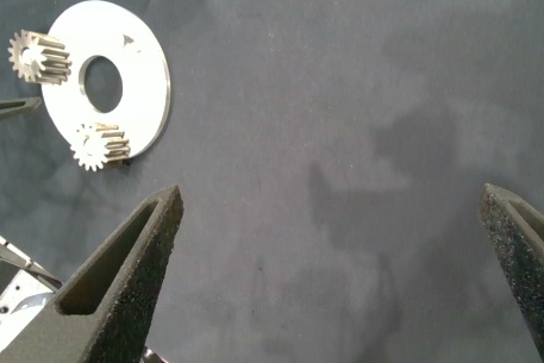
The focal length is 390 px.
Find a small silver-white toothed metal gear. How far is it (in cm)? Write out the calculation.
Position in the image: (39, 58)
Edges: (36, 82), (42, 35)
Span in pixels = √((42 - 36)² + (82 - 35)²) = 47 px
True span ≈ 4.0 cm
Distance from the camera = focal length × true span / span in pixels = 390 × 4.0 / 47 = 33.2 cm
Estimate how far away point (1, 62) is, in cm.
38.7
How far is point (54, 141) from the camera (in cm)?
39.1
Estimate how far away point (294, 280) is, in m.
0.347
